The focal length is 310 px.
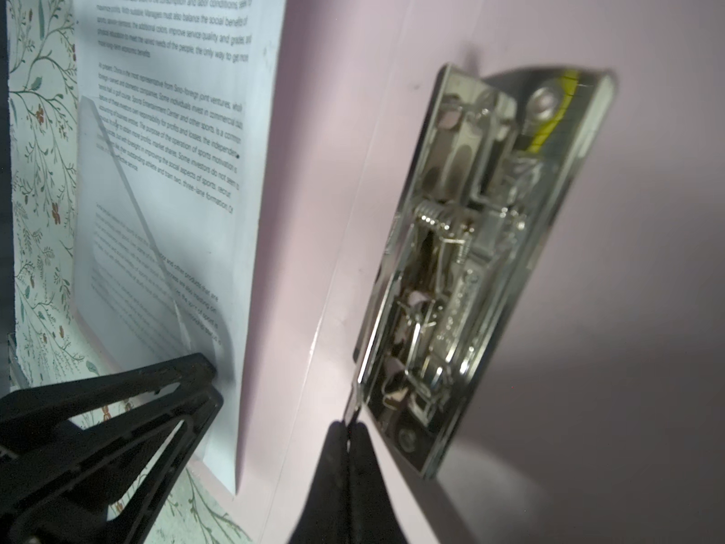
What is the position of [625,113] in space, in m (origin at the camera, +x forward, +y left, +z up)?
(0.062, -0.052, 0.030)

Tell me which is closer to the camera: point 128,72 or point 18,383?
point 128,72

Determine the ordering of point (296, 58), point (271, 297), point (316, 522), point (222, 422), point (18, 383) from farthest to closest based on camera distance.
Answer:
point (18, 383), point (222, 422), point (271, 297), point (296, 58), point (316, 522)

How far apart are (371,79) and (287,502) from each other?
0.519ft

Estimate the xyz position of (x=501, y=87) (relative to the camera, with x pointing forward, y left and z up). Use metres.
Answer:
(0.072, -0.032, 0.041)

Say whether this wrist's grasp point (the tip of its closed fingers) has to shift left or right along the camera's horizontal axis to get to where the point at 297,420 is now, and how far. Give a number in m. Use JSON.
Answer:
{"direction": "left", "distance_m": 0.021}

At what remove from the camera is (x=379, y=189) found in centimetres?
9.1

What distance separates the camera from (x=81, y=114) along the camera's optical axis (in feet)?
0.650

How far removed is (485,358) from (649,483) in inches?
1.54

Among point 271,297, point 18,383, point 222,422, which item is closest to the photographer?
point 271,297

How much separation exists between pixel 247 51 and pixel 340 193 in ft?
0.202

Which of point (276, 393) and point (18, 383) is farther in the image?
point (18, 383)

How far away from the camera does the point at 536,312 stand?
0.251 feet

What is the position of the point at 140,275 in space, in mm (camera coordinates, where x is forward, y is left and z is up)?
(177, 133, -2)

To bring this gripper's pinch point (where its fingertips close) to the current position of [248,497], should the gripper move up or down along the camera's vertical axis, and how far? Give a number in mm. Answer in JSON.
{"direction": "down", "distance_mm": 55}

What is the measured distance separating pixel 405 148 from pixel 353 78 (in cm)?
2.6

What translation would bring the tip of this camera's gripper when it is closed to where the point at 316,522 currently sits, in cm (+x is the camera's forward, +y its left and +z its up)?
(-3.6, 0.4, 0.3)

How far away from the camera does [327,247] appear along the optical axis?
0.103 metres

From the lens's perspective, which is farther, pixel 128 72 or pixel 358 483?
pixel 128 72

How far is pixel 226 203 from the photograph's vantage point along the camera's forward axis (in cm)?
12.7

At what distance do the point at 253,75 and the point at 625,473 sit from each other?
150 millimetres

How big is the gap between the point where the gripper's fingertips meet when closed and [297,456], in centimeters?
4.4

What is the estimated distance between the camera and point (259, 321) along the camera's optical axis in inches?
4.94

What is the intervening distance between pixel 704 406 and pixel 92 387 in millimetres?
188

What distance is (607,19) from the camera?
6.1cm

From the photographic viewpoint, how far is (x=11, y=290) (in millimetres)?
384

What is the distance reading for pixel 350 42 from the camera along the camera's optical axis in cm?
8.9
